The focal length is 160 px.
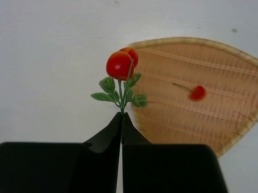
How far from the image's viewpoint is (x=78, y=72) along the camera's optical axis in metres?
0.300

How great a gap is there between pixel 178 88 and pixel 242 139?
0.440 ft

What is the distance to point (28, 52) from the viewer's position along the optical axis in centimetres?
31.7

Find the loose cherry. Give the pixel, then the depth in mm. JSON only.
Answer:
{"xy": [197, 93], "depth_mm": 253}

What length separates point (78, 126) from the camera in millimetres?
313

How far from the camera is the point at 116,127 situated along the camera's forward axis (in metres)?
0.106

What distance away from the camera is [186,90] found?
25.7cm

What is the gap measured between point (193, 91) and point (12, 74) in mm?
361

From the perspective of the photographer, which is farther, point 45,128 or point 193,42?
point 45,128

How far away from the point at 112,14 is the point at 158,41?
10.3 cm

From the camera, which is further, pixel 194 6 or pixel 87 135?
pixel 87 135

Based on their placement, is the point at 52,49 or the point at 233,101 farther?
the point at 52,49

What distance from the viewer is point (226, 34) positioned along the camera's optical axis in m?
0.244

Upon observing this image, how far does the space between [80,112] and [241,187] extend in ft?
1.026

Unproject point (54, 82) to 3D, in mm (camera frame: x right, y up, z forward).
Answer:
(-147, 34, 312)

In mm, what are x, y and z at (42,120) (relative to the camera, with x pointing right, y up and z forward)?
(-183, -45, 329)

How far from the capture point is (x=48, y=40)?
0.305 metres

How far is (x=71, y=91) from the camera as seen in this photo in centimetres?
30.7

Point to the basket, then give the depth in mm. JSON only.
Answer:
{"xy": [181, 120], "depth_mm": 259}
